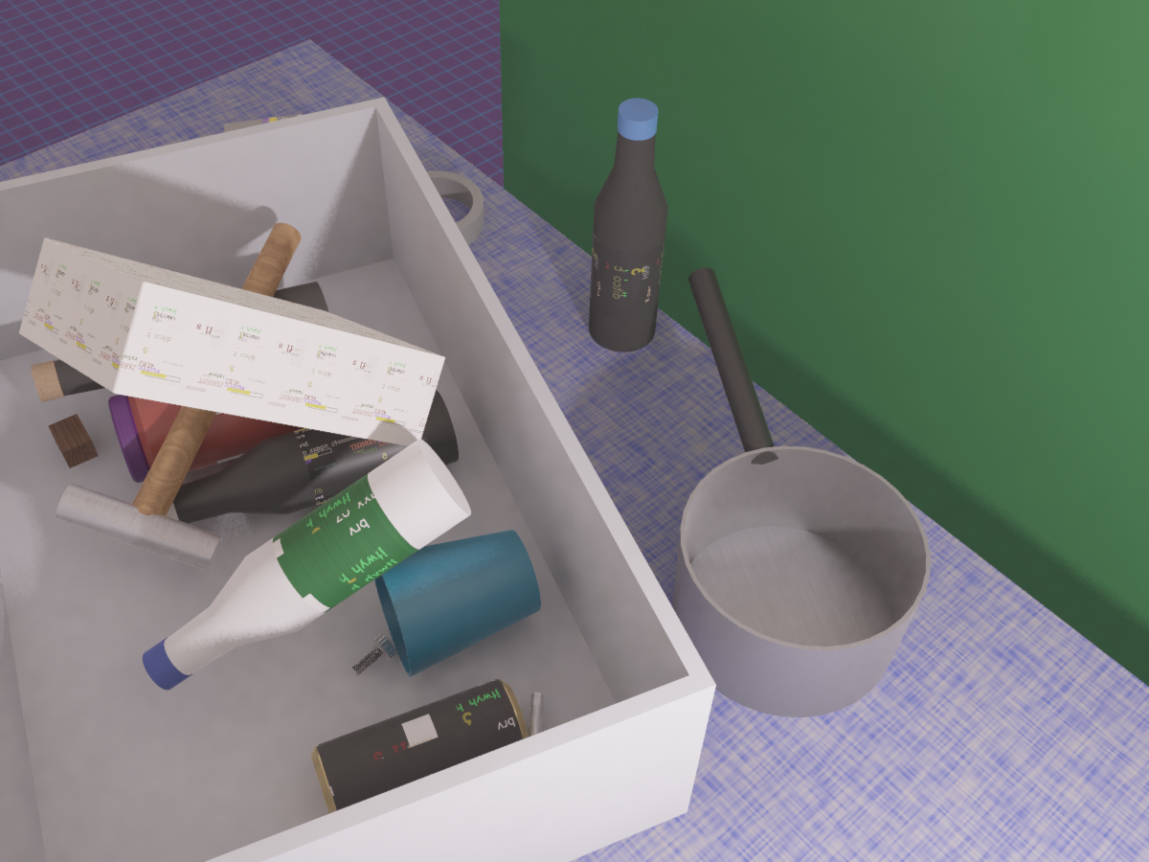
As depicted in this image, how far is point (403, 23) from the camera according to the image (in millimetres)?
3037

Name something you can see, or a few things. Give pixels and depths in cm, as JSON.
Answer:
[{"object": "bottle", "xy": [319, 561], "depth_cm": 77.7}]

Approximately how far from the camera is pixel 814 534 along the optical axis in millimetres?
953

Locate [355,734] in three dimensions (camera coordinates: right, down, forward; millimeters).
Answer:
(-140, 194, 785)

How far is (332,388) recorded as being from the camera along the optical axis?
78.4 cm

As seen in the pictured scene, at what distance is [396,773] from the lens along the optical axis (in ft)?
2.524

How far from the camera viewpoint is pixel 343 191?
3.517ft

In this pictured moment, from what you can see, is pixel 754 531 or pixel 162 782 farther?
pixel 754 531

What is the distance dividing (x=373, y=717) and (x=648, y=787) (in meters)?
0.207

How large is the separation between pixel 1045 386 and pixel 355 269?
671 mm

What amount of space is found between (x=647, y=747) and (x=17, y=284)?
0.657 metres

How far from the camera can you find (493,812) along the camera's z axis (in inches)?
26.83

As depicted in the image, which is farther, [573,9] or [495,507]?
[573,9]

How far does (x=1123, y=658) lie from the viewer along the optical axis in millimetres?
1295

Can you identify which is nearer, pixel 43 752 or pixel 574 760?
pixel 574 760

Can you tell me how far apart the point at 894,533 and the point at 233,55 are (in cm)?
249.4

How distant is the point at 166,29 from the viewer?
2.994 metres

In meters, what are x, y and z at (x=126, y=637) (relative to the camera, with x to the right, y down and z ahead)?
(-0.321, 0.148, 0.880)
